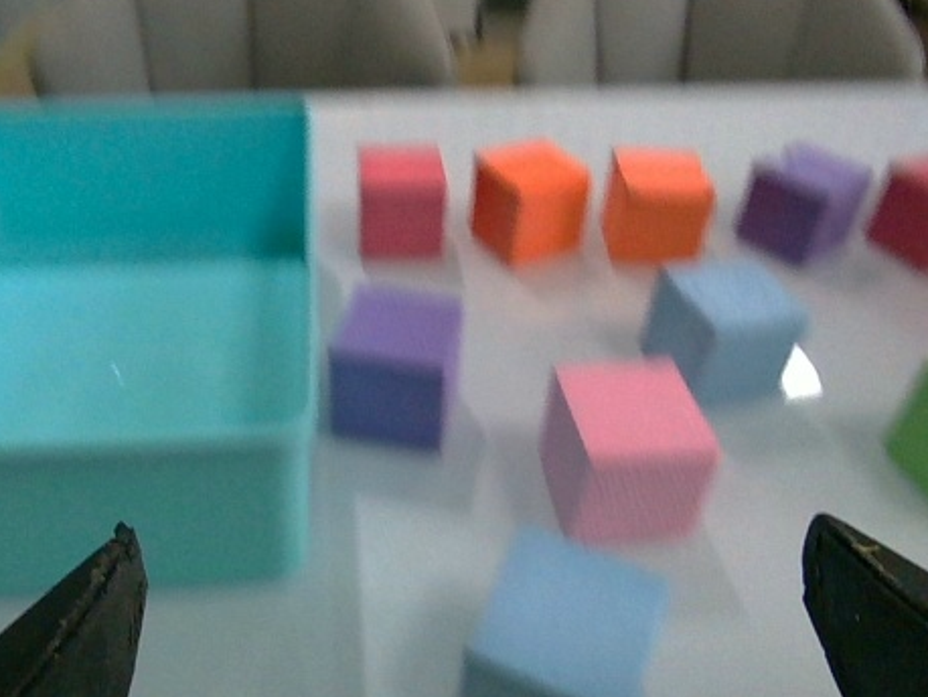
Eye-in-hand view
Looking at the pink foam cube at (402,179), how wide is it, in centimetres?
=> 6 centimetres
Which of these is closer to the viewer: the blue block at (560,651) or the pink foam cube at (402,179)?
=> The blue block
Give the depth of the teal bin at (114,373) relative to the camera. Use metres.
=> 0.47 metres
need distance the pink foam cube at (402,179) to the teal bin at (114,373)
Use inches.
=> 9 inches
